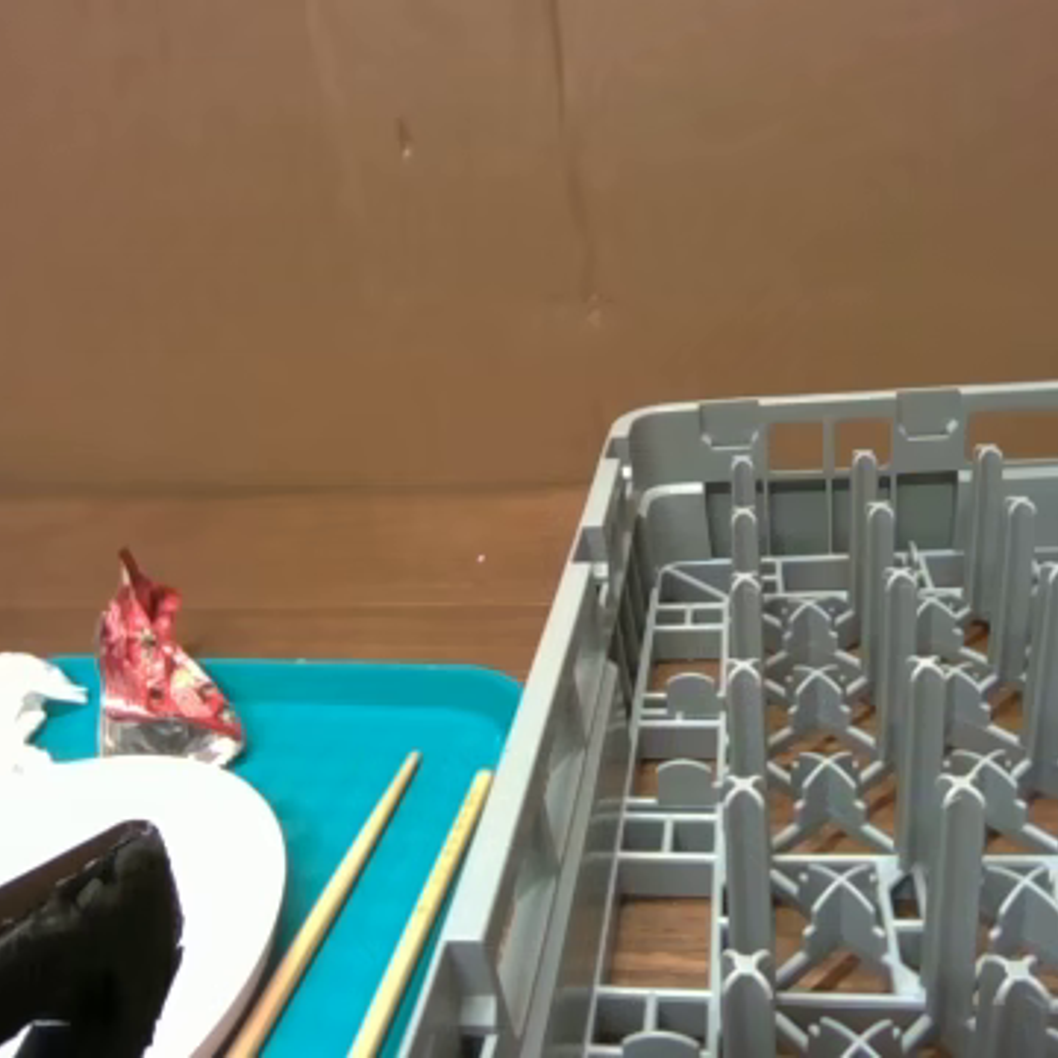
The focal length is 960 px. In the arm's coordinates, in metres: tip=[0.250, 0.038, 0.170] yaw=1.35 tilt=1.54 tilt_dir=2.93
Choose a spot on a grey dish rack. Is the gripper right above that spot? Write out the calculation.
Grey dish rack: at (827, 692)
Going straight down, the gripper lands: below the image
Gap right in the image ≈ 0.062 m
Gap up in the image ≈ 0.236 m
Image right, in the arm's axes = (cos(yaw), sin(yaw)) = (cos(1.35), sin(1.35)) = (0.219, 0.976)
Image up, in the arm's axes = (-sin(yaw), cos(yaw)) = (-0.976, 0.219)
Move = gap right · image right + gap up · image up = 0.062 · (0.219, 0.976) + 0.236 · (-0.976, 0.219) = (-0.217, 0.112) m
New position = tip + move = (0.250, 0.038) + (-0.217, 0.112) = (0.033, 0.150) m
Distance to move = √((-0.217)² + 0.112²) = 0.244 m
Lined up (within 0.02 m)? 0.244 ≥ 0.02, so no
